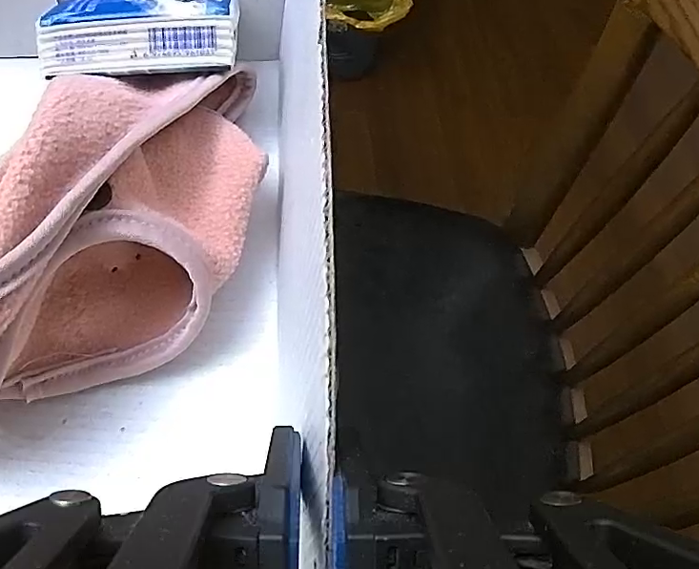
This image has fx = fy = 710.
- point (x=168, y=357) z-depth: 21.9 cm.
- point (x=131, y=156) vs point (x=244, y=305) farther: Point (x=244, y=305).
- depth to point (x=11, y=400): 21.9 cm.
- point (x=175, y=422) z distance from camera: 22.4 cm.
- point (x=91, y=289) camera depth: 21.2 cm.
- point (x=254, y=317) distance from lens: 24.5 cm.
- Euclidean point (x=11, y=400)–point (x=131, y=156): 9.5 cm.
